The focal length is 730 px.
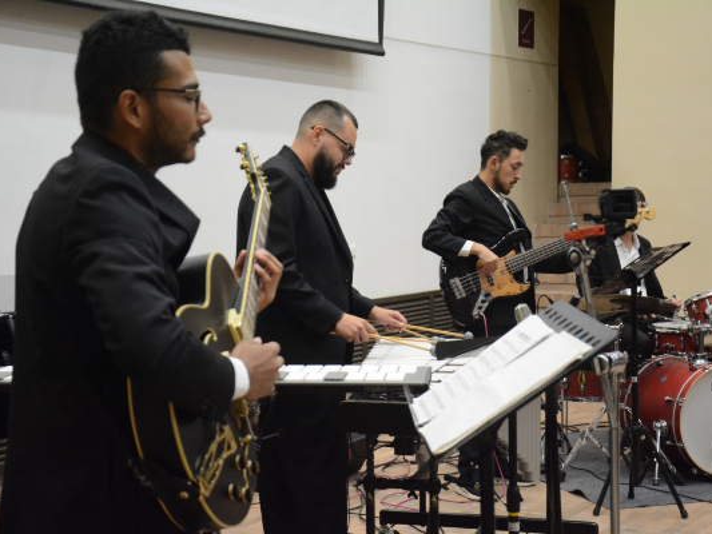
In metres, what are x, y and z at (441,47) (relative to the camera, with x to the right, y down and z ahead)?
(0.84, -2.16, 7.13)

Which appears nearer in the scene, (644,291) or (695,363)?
(695,363)

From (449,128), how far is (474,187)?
2886 mm

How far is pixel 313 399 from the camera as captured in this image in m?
2.59

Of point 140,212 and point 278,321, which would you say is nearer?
point 140,212

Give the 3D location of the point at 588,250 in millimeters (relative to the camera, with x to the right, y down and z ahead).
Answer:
(890, -64, 2787)

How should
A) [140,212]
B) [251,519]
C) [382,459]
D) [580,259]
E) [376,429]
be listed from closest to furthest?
[140,212]
[376,429]
[580,259]
[251,519]
[382,459]

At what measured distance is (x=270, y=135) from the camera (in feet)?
18.8

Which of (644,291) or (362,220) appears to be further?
(362,220)

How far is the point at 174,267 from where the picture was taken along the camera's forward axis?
59.8 inches

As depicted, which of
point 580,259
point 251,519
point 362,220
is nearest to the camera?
point 580,259

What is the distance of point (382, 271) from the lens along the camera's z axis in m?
6.60

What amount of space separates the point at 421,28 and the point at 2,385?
18.2ft

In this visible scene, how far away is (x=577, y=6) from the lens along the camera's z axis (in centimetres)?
1074

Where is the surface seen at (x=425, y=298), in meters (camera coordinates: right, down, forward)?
(0.67, 0.30, 6.99)

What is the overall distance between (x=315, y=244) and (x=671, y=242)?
530 centimetres

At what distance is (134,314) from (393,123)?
5.66 metres

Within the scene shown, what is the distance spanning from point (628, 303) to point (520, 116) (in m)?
4.32

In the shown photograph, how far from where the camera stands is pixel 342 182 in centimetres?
624

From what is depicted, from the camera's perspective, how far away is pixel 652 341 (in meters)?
4.94

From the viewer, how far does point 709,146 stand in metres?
6.78

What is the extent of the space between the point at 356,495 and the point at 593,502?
1357 millimetres

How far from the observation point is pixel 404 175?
22.3 feet
